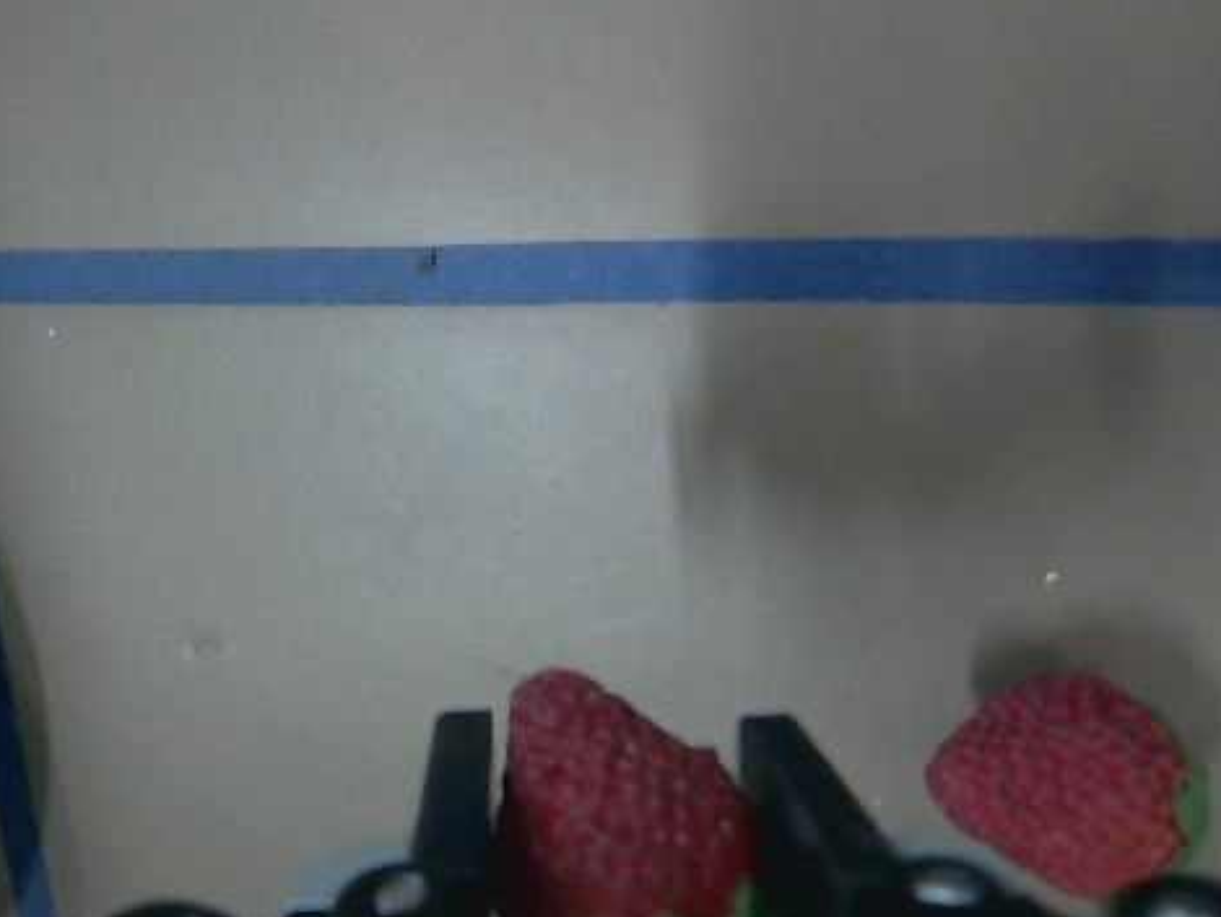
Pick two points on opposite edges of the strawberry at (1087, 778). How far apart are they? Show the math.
Real size ≈ 2.9 cm
Edge pixels: (1008, 857), (1152, 714)
Apparent size = sqrt((1152 - 1008)^2 + (857 - 714)^2) = 203 px
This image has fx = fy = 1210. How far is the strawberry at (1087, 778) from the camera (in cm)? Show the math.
Distance = focal length * real size / apparent size = 1210 * 2.9 / 203 = 17.3 cm
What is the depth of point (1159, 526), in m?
0.180
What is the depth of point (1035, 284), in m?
0.174
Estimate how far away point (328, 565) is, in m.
0.216
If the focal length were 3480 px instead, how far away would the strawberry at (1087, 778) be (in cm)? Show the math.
Distance = focal length * real size / apparent size = 3480 * 2.9 / 203 = 49.7 cm
